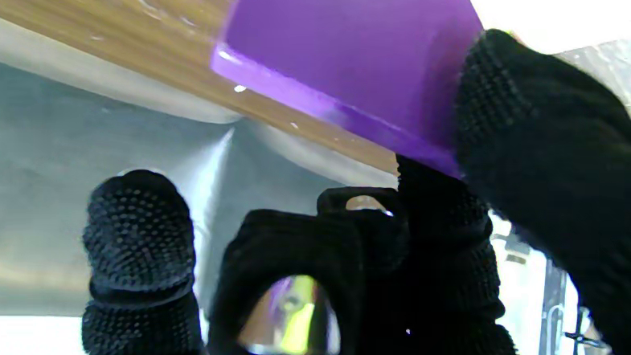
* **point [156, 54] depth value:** 0.31 m.
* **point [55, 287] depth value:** 0.37 m.
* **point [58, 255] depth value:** 0.37 m.
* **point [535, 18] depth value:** 0.18 m.
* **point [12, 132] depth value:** 0.35 m.
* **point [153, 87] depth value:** 0.38 m.
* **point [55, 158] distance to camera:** 0.37 m.
